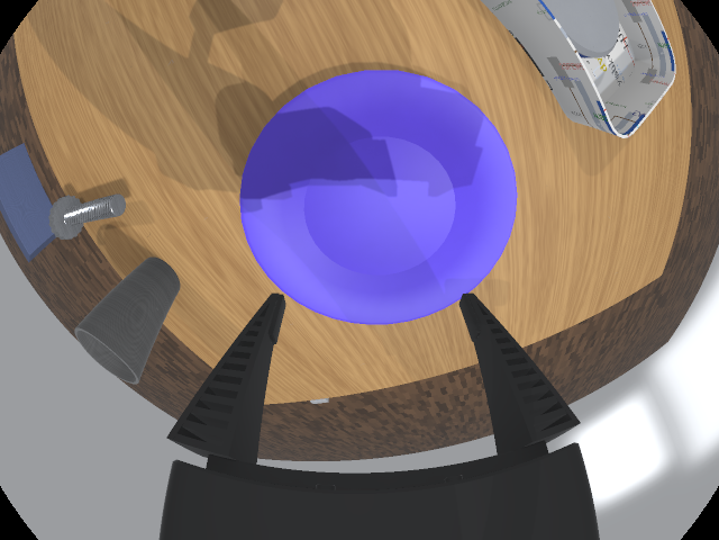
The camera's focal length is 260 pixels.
**The spot at pixel (235, 199) is how far from the bolt at pixel (82, 214), in cm?**
17.1 centimetres

**I want to know how far the cup at pixel (129, 320) is from the plate at pixel (378, 197). (Unit: cm)**
22.1 centimetres

**Tell me the distance from the viewpoint to the bolt at pixel (82, 214). (Unit: cm)**
14.2 centimetres

**What is the true 3D distance from the spot at pixel (524, 299) to the spot at pixel (408, 304), in cm?**
13.8 centimetres

**Find the distance between the spot at pixel (306, 255) and the camera. (Unit: cm)**
20.2 centimetres

**Determine the distance from the spot at pixel (306, 255) to the spot at pixel (455, 23). (Unit: cm)**
20.2 centimetres

**Could you tell me how far apart the spot at pixel (333, 316) and the spot at pixel (597, 147) really are, in cm?**
28.3 centimetres

